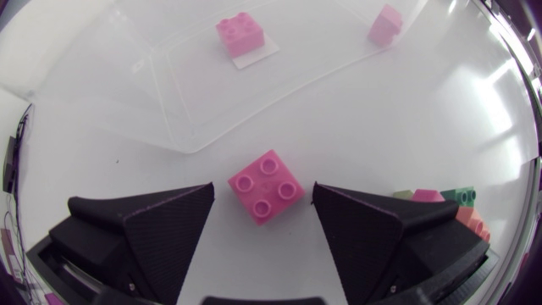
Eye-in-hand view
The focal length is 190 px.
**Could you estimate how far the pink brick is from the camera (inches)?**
3.9 inches

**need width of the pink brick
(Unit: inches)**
1.2 inches

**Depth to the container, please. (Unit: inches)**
6.0 inches

